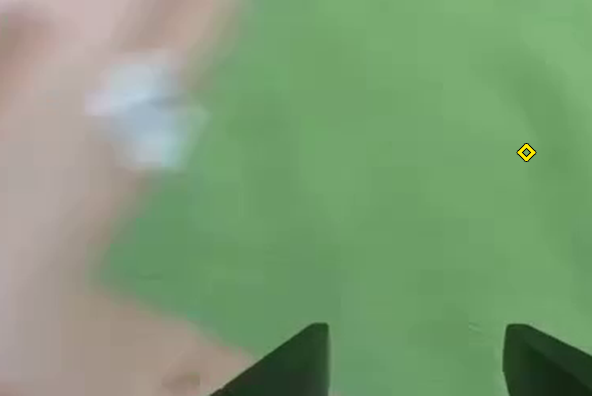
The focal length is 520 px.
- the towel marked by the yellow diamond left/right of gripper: right
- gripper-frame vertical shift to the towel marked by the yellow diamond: 2.5 cm up
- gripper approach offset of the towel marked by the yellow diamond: 8.3 cm
